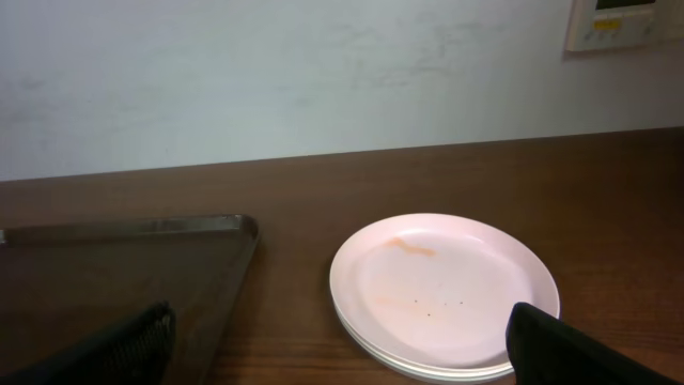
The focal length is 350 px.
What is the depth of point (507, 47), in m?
0.53
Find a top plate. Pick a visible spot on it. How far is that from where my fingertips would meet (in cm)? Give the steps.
Where the fingertips would meet: at (338, 318), depth ≈ 9.5 cm
Top plate: at (433, 273), depth ≈ 32.6 cm
Ahead = object depth − fingertip depth = 32.6 − 9.5 = 23.1 cm
Right of the fingertips ≈ 8.9 cm
Down from the fingertips ≈ 4.2 cm
Total distance = √(ahead² + right² + down²) = √(23.1² + 8.9² + 4.2²) = 25.1 cm
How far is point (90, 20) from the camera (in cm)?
53.2
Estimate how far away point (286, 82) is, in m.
0.57
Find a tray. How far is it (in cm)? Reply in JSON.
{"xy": [87, 273], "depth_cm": 39.5}
